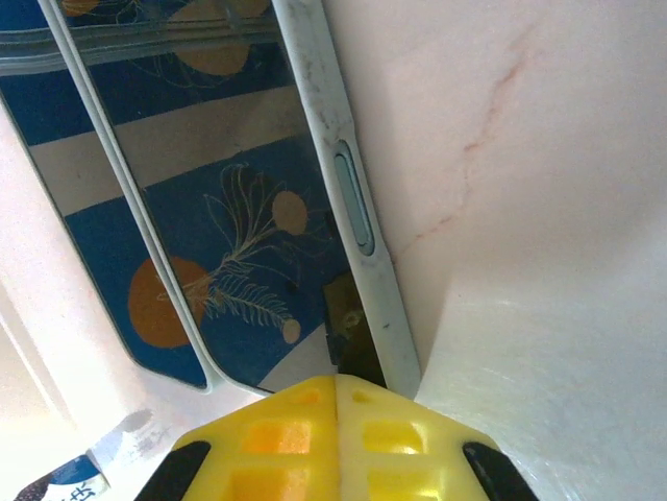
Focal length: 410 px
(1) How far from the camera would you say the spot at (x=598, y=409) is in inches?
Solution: 2.6 inches
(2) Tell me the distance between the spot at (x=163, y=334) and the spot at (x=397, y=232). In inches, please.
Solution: 4.5 inches
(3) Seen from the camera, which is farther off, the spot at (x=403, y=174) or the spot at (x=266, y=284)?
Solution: the spot at (x=266, y=284)
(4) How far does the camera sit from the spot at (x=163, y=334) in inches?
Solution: 6.1 inches
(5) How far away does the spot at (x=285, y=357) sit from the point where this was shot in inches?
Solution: 4.2 inches
